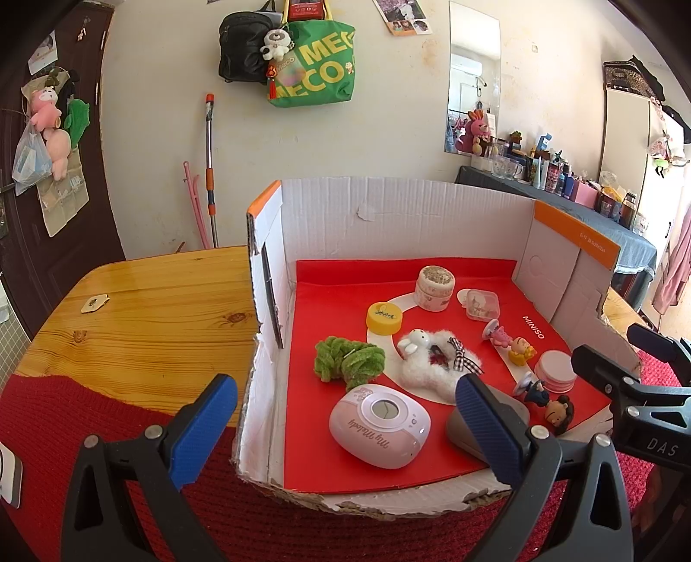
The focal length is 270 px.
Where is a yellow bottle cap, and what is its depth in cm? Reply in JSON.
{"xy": [385, 317], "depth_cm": 21.0}
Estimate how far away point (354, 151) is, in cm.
102.6
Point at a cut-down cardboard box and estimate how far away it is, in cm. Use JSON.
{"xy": [320, 217], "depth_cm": 23.3}
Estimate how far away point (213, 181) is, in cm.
101.5
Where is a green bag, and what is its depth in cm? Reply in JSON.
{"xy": [318, 73], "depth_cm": 68.3}
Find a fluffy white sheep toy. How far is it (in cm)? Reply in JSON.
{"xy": [418, 373], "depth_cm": 16.4}
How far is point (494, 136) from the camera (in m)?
0.94
